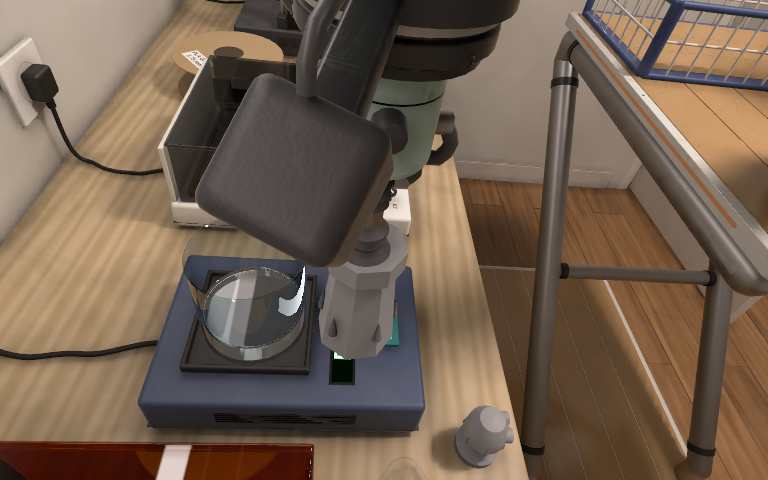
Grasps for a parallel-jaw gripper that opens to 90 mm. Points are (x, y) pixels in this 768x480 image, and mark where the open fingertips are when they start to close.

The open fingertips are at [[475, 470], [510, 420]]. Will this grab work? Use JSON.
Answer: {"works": true}

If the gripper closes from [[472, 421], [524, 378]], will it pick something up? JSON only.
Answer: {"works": false, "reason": "finger_hits_object"}

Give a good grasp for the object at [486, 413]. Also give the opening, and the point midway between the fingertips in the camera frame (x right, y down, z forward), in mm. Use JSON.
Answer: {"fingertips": [[454, 406], [518, 465]], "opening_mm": 76, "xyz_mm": [97, 187, 444]}

